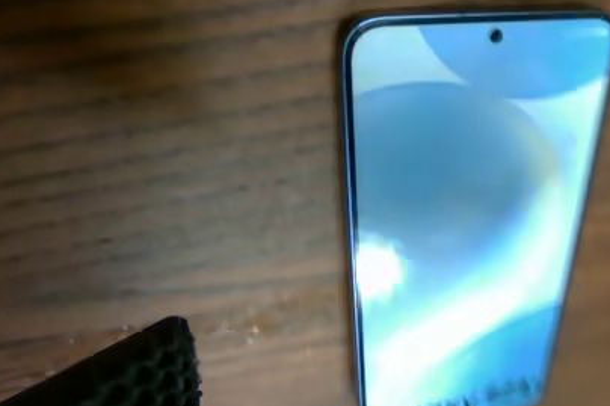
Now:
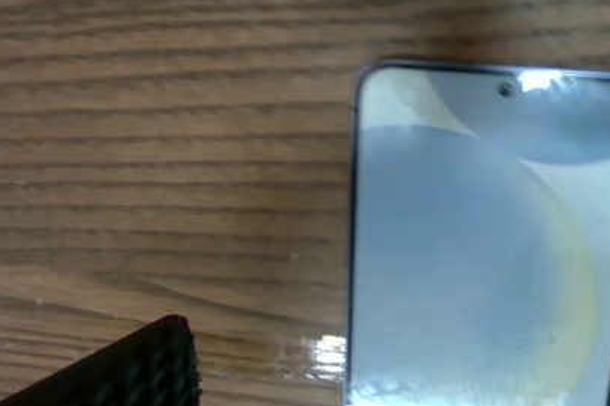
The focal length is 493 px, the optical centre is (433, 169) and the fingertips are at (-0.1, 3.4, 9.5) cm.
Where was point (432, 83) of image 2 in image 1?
[424, 36]
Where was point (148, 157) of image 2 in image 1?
[77, 162]
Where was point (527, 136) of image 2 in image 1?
[513, 76]
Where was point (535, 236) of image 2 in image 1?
[517, 168]
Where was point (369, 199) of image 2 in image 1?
[365, 163]
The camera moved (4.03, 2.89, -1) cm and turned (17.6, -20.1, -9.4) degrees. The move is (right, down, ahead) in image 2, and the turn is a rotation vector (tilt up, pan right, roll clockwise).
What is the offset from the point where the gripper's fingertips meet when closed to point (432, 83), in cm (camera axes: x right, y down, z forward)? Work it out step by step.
Match in image 1: (424, 36)
Lens distortion: small
With the camera's turn undone = (424, 36) rotated by (-17.6, 20.1, 9.4) degrees = (611, 203)
Disparity in x = 611 − 432 = 179 px
Pixels from centre = 611 − 433 = 178 px
Depth = (focal length × move right − pixels from centre × move ahead) ÷ disparity = (493 × 4.03 − 178 × (-1)) ÷ 179 = (1986.79 − (-178)) ÷ 179 = 2164.79 ÷ 179 = 12.1 cm
Right of the camera = (x − centre x) × depth ÷ focal length = (432 − 433) × 12.1 ÷ 493 = 0.0 cm
Down from the camera = (y − centre y) × depth ÷ focal length = (83 − 169) × 12.1 ÷ 493 = -2.1 cm
Offset = (right, down, depth) − fingertips = (0.0, -2.1, 12.1) − (-0.1, 3.4, 9.5) = (0.1, -5.5, 2.6) cm
Between the fingers? no
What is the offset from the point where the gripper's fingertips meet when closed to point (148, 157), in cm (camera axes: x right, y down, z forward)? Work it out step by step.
Match in image 1: (77, 162)
Lens distortion: small
With the camera's turn undone = (77, 162) rotated by (-17.6, 20.1, 9.4) degrees = (282, 269)
Disparity in x = 282 − 148 = 134 px
Pixels from centre = 282 − 433 = -151 px
Depth = (focal length × move right − pixels from centre × move ahead) ÷ disparity = (493 × 4.03 − (-151) × (-1)) ÷ 134 = (1986.79 − 151) ÷ 134 = 1835.79 ÷ 134 = 13.7 cm
Right of the camera = (x − centre x) × depth ÷ focal length = (148 − 433) × 13.7 ÷ 493 = -7.9 cm
Down from the camera = (y − centre y) × depth ÷ focal length = (157 − 169) × 13.7 ÷ 493 = -0.3 cm
Offset = (right, down, depth) − fingertips = (-7.9, -0.3, 13.7) − (-0.1, 3.4, 9.5) = (-7.8, -3.7, 4.2) cm
Between the fingers? no
